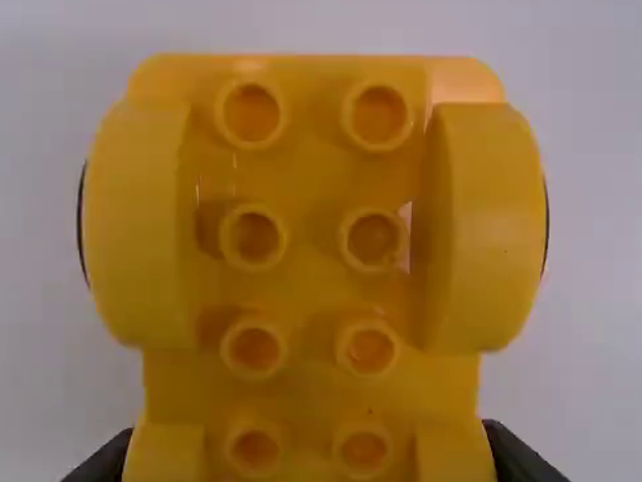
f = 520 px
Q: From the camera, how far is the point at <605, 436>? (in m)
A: Looks like 0.142 m.
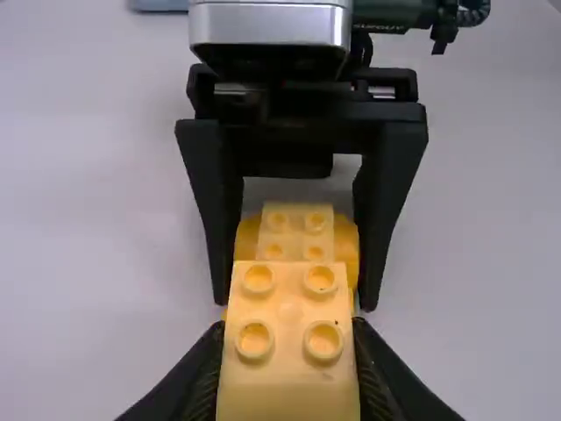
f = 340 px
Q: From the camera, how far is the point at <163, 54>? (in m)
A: Looks like 0.330 m.
